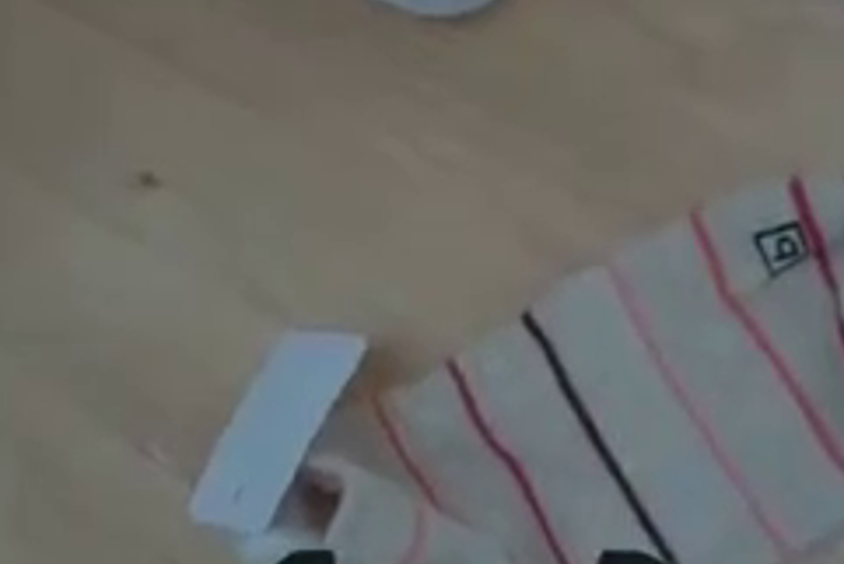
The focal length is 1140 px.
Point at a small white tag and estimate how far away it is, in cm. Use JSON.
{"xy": [316, 359], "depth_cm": 26.1}
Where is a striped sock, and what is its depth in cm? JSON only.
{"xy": [737, 387], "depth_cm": 24.8}
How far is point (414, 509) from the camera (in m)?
0.240
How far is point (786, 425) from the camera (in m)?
0.245
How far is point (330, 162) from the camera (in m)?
0.278
